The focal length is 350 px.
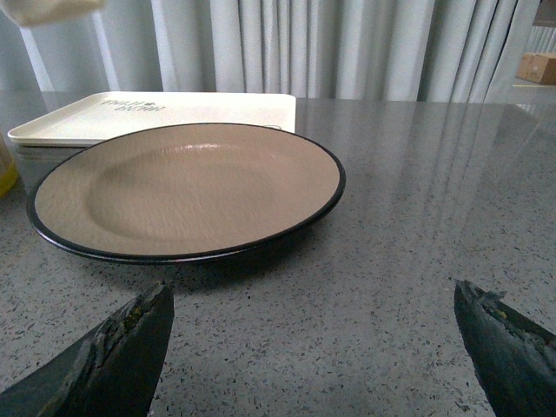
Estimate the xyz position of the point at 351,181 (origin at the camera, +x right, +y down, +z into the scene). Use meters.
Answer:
(0.077, -0.033, 0.364)

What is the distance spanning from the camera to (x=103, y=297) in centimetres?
21.2

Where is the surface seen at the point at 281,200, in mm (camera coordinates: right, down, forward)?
(3, -10, 275)

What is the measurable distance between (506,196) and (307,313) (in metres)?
0.26

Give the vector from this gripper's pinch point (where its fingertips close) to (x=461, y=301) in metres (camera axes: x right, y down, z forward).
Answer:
(0.044, 0.003, -0.003)

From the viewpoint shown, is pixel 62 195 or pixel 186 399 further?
pixel 62 195

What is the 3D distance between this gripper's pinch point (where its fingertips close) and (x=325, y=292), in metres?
0.12

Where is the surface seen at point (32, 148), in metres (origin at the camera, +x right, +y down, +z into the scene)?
(-0.316, -0.082, 0.440)

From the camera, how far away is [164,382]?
0.16m

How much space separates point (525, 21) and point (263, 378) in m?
0.72

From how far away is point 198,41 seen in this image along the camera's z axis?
0.68 meters

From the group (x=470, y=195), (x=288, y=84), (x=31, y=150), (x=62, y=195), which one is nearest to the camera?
(x=62, y=195)

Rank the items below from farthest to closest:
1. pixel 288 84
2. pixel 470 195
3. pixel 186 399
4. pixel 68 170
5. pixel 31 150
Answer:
pixel 288 84
pixel 31 150
pixel 470 195
pixel 68 170
pixel 186 399

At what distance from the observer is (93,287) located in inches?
8.68

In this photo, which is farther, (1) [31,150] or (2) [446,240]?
(1) [31,150]

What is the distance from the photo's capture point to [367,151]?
0.44 meters

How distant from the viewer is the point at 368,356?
178 millimetres

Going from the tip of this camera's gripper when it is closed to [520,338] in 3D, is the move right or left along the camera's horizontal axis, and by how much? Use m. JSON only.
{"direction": "right", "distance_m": 0.045}

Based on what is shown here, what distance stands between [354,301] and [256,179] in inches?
5.75

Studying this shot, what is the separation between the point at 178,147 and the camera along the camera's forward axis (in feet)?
1.12

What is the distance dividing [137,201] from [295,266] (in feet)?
0.46

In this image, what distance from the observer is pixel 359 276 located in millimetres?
233

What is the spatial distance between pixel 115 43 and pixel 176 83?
0.450 feet

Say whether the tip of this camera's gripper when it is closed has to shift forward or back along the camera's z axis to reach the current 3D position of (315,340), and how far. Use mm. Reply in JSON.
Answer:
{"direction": "forward", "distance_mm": 86}

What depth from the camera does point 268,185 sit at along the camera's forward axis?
0.30m

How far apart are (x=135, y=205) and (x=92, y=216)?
4.4 centimetres

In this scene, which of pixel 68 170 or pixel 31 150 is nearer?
pixel 68 170
